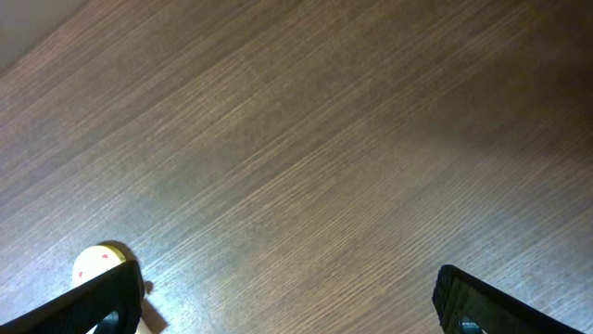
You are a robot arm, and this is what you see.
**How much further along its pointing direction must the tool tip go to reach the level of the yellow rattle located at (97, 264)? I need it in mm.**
About 137 mm.

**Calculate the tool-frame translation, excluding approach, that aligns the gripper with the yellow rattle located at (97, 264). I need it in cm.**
Left 18.0 cm and down 12.3 cm.

